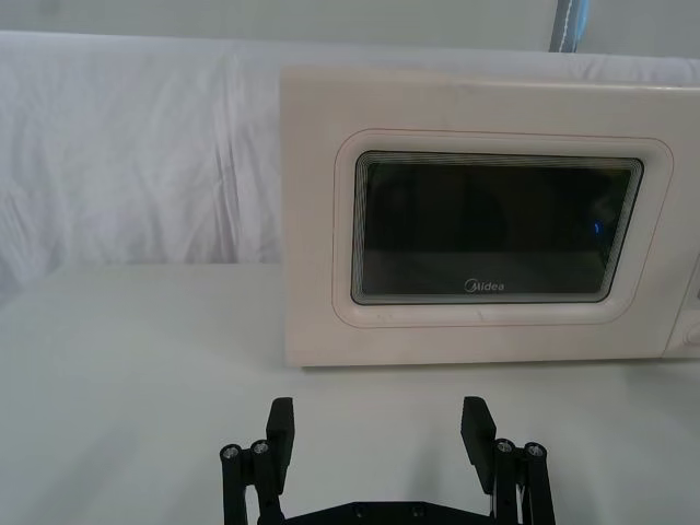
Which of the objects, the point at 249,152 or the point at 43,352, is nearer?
the point at 43,352

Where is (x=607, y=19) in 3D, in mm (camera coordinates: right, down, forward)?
(507, -487, 854)

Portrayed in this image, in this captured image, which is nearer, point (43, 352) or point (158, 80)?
point (43, 352)

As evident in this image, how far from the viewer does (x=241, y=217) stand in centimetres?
67.2

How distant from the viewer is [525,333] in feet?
1.248

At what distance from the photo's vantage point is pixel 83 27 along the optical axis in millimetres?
762

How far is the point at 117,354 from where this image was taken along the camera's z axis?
1.379ft

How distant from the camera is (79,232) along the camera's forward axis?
65.0 cm

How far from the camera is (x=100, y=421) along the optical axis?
339mm

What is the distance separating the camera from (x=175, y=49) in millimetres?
586

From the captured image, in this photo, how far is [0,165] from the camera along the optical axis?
606 mm

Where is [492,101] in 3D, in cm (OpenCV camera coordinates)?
(9.7, -11.3, 30.0)

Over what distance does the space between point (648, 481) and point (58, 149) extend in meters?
0.759

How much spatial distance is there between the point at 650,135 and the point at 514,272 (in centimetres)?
14.2

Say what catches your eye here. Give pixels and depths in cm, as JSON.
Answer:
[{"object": "microwave door", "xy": [492, 230], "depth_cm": 34.6}]

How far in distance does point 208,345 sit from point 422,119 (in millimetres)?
301

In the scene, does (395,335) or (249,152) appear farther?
(249,152)

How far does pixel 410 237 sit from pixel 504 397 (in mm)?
158
